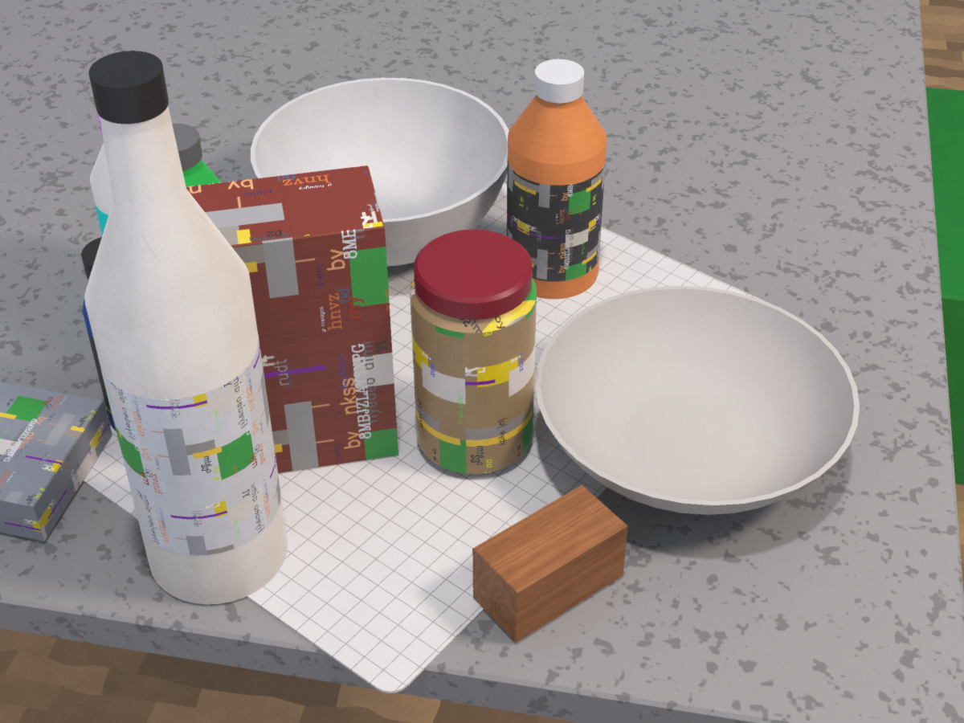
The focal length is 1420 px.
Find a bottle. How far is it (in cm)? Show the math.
Pixel: (180, 357)
Opposite edges: (96, 345), (253, 308)
Apparent size = √((253 − 96)² + (345 − 308)²) = 161 px
Actual size ≈ 7.3 cm
Depth = focal length × actual size / apparent size = 1420 × 7.3 / 161 = 64.4 cm
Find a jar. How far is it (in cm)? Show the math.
Pixel: (473, 350)
Opposite edges: (473, 230), (473, 473)
Apparent size = 473 − 230 = 243 px
Actual size ≈ 14.1 cm
Depth = focal length × actual size / apparent size = 1420 × 14.1 / 243 = 82.4 cm
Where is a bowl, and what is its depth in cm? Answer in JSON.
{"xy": [401, 149], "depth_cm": 103.8}
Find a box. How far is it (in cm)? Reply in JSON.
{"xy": [316, 309], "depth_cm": 75.3}
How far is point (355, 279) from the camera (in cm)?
74.5
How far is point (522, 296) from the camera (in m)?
0.75
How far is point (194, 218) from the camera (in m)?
0.63
